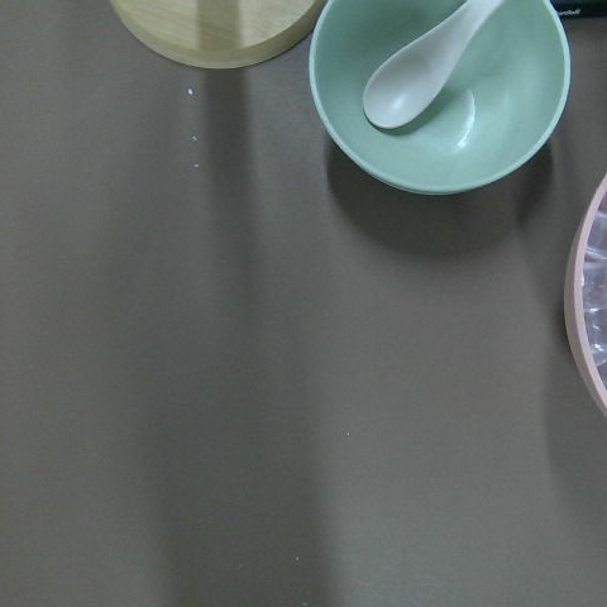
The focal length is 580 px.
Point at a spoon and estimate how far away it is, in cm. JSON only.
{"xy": [412, 76], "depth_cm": 34.1}
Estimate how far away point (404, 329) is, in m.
0.341
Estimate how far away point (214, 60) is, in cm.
35.4
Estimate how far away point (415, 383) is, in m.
0.338
